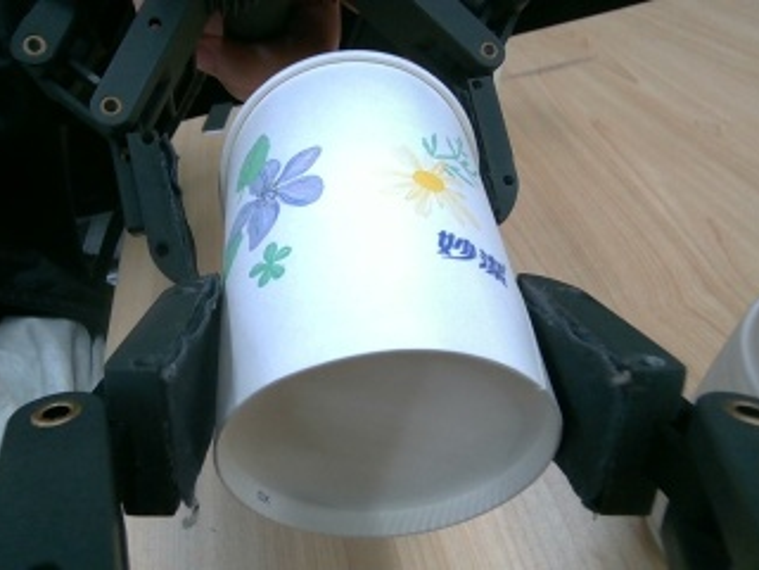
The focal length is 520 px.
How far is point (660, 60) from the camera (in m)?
0.406
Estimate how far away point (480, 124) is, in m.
0.143
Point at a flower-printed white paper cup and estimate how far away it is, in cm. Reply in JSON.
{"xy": [387, 428], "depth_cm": 7.9}
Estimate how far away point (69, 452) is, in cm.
5.9
